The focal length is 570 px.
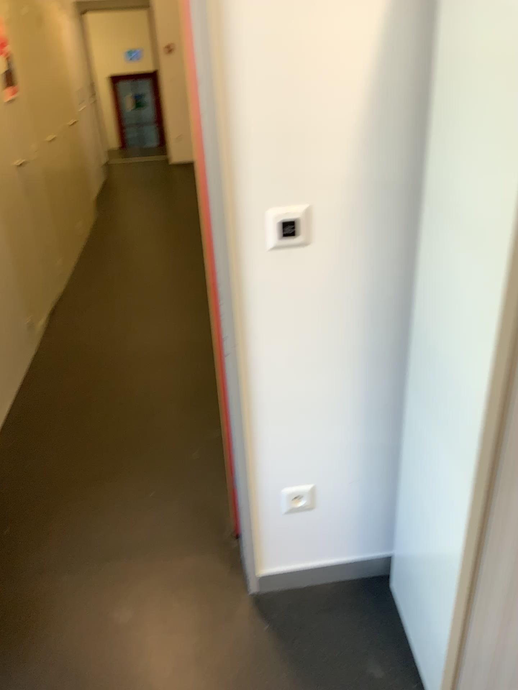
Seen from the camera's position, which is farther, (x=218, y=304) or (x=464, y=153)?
(x=218, y=304)

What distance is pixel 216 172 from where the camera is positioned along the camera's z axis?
1213 millimetres

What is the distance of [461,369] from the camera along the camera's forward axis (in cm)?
106

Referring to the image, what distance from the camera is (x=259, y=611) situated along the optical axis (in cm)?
171

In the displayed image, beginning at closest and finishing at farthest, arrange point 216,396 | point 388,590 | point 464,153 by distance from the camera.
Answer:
1. point 464,153
2. point 388,590
3. point 216,396

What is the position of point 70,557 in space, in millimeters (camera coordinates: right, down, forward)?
(-634, 745, 1938)

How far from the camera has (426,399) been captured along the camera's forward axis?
1.29 m

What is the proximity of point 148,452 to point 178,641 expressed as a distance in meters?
0.91

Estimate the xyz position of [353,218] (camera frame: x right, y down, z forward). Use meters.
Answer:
(0.22, -0.27, 1.30)

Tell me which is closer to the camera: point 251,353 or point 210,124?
point 210,124

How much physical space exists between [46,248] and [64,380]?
3.91ft

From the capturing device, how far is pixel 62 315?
3.73 metres

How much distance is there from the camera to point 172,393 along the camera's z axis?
9.32 ft

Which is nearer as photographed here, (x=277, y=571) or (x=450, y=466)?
(x=450, y=466)

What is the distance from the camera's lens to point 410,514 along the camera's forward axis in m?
1.48

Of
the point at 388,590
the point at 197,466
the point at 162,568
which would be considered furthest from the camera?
the point at 197,466

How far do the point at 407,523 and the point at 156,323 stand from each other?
2.38 m

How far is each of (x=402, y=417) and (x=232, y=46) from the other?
38.3 inches

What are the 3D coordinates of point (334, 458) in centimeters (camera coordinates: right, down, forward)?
(21, 34, 160)

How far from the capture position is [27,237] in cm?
337

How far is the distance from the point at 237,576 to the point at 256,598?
3.9 inches

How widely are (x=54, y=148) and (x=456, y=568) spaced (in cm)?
413

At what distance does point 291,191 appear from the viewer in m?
1.25
